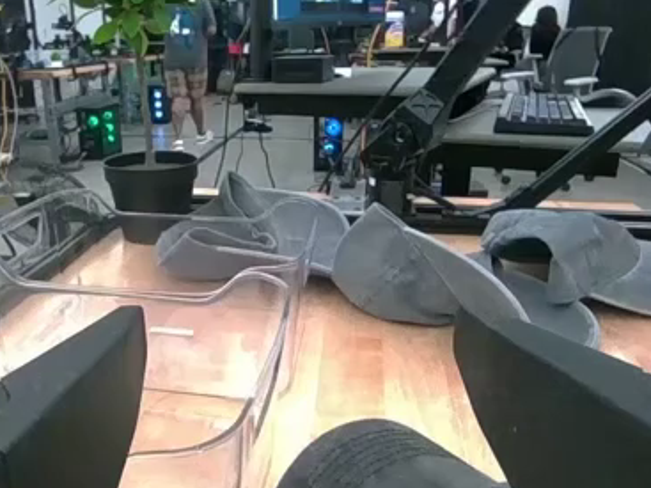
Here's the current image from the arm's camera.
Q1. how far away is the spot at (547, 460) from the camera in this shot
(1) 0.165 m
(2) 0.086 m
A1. (2)

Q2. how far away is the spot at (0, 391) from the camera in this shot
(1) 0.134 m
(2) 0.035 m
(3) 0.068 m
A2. (3)

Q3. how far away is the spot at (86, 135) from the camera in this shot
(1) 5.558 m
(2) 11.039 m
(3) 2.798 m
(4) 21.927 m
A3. (1)

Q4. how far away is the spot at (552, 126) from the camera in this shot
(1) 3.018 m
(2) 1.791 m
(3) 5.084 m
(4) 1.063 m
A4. (4)

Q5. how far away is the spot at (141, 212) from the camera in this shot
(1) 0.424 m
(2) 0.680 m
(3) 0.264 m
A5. (2)

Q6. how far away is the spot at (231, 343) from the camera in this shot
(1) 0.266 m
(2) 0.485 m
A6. (2)

